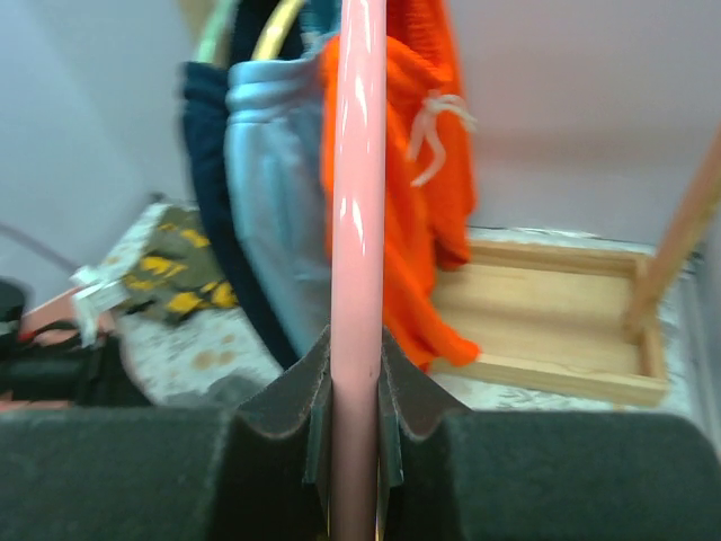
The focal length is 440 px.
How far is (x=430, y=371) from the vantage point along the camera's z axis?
0.665 m

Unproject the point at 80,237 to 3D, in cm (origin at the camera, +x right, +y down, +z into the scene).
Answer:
(-61.5, -8.4, 96.2)

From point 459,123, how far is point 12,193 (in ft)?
2.730

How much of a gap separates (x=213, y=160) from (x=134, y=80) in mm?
657

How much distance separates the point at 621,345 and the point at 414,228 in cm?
40.1

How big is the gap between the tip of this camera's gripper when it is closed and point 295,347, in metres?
0.342

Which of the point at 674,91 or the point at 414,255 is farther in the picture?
the point at 674,91

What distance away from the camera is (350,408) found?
0.316 ft

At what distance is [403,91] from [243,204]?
170 millimetres

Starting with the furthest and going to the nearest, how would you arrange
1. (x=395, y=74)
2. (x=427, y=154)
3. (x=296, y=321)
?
(x=427, y=154) → (x=296, y=321) → (x=395, y=74)

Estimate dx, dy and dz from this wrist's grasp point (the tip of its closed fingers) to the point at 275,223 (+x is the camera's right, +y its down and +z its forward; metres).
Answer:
(-0.072, -0.064, 0.231)

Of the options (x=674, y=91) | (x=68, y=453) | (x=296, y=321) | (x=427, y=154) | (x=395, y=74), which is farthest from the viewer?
(x=674, y=91)

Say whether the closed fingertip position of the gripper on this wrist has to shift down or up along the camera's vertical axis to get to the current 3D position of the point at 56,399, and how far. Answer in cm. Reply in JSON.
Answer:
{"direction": "down", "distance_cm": 10.6}

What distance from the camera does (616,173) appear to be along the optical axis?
2.344ft

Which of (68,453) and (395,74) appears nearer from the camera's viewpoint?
(68,453)

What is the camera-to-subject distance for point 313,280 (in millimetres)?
451

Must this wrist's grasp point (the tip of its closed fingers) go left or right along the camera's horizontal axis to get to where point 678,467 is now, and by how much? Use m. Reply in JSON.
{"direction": "right", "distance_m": 0.025}

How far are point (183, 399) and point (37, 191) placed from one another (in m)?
0.530

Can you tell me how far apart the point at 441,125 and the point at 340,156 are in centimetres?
41.6

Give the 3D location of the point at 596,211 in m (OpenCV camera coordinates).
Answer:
(0.419, -0.114, 0.781)

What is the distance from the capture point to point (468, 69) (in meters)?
0.666

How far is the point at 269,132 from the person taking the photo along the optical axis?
13.96 inches

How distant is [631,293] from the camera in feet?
2.284

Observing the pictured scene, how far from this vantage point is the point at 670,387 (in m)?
0.599

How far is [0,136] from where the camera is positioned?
79.2 centimetres

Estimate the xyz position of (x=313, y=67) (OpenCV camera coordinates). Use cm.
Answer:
(-4.0, -17.7, 37.4)
